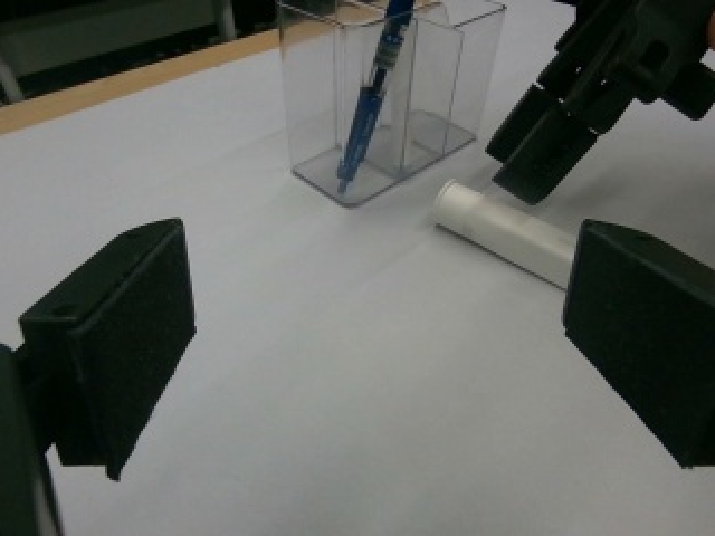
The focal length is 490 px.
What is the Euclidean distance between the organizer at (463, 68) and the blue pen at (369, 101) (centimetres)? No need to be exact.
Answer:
8
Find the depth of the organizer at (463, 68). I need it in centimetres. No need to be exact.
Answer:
29
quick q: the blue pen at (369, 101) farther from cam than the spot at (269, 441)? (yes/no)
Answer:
Yes.
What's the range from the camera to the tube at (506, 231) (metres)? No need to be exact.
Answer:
0.24
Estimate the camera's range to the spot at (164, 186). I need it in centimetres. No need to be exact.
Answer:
30
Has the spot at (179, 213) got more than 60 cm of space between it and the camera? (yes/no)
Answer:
No.
